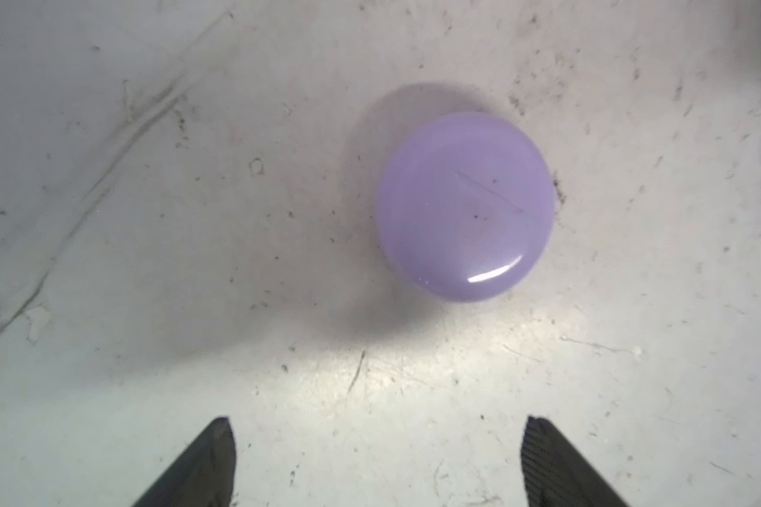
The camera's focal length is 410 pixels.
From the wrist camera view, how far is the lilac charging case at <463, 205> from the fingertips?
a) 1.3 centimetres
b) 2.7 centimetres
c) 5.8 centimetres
c
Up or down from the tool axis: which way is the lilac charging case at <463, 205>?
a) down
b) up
b
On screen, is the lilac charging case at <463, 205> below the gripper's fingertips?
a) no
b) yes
a
